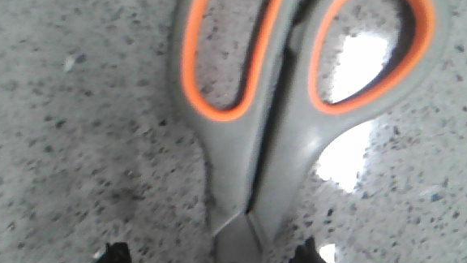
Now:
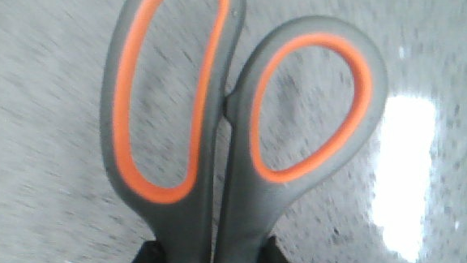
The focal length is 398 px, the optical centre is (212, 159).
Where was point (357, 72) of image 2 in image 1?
moved
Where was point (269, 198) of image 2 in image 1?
moved
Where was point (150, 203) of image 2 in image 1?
moved
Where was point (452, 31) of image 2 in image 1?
out of view
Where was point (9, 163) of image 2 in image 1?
out of view
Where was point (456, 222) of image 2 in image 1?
out of view
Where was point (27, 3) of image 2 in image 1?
out of view
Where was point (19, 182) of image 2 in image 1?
out of view
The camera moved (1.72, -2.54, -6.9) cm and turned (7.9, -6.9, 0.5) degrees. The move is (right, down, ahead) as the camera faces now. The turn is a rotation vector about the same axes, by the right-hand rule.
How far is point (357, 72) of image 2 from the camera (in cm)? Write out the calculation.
Match in image 1: it moved, so can't triangulate
Depth ~ 10.6 cm
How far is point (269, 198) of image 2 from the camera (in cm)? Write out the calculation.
Match in image 1: it moved, so can't triangulate
Depth ~ 10.6 cm
